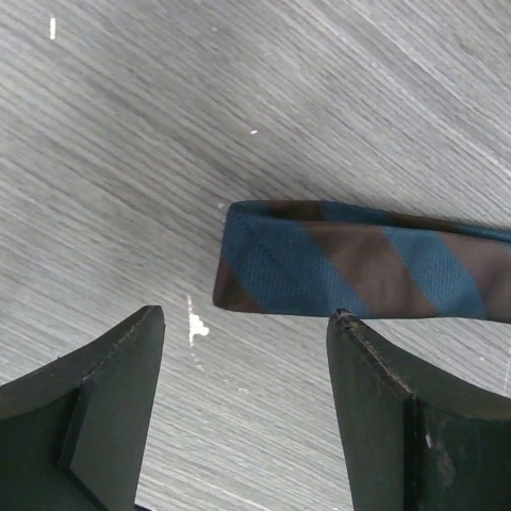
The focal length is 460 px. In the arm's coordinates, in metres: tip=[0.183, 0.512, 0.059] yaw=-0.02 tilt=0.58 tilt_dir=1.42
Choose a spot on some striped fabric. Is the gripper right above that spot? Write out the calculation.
Striped fabric: at (320, 258)
Where the gripper would land: (236, 285)
Offset right in the image ~ 0.033 m
Offset up in the image ~ 0.010 m
Image right, in the arm's axes = (cos(yaw), sin(yaw)) = (cos(-0.02), sin(-0.02)) = (1.000, -0.020)
Image up, in the arm's axes = (-sin(yaw), cos(yaw)) = (0.020, 1.000)
Move = offset right * image right + offset up * image up = 0.033 * (1.000, -0.020) + 0.010 * (0.020, 1.000) = (0.033, 0.009) m
Target = tip + move = (0.183, 0.512) + (0.033, 0.009) = (0.216, 0.521) m
Length of the move = sqrt(0.033**2 + 0.009**2) = 0.034 m
Lined up (within 0.02 m)? 0.034 >= 0.02, so no
